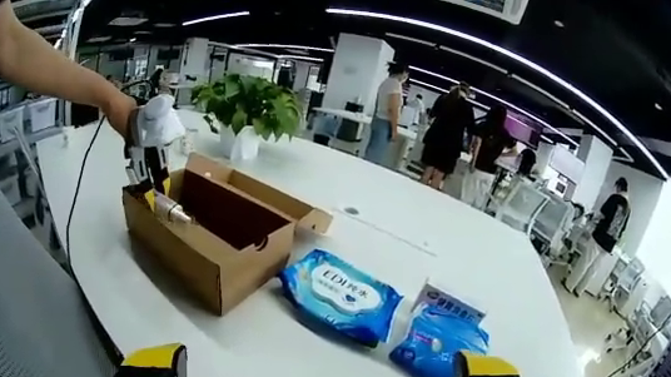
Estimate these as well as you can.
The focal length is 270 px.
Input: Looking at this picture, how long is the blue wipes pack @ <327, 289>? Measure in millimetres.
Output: ~166 millimetres.
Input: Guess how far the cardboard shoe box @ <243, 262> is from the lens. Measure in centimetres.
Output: ~32.1 centimetres.
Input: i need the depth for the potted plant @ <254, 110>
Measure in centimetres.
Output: ~75.8 centimetres.
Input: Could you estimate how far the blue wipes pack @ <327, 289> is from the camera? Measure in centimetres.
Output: ~37.2 centimetres.
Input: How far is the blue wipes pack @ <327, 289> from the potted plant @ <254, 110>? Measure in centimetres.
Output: ~63.5 centimetres.
